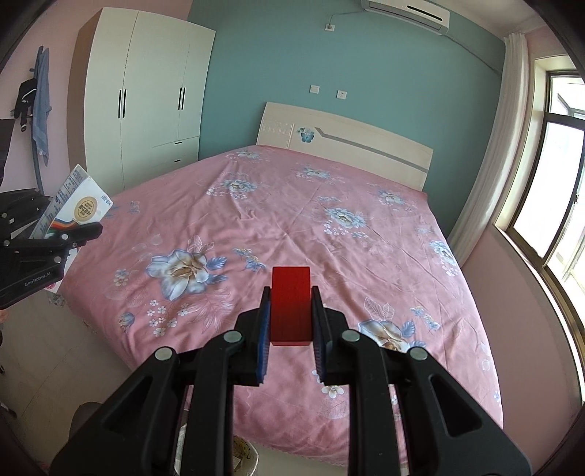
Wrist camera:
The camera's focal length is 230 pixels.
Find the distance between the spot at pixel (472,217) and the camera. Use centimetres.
155.0 cm.
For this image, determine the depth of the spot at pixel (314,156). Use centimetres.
214.1 cm.
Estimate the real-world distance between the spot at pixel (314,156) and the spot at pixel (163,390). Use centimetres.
228.9 cm.
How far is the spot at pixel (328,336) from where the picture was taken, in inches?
3.0 in.
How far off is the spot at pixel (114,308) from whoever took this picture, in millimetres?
426 mm.
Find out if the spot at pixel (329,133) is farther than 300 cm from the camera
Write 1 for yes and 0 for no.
0
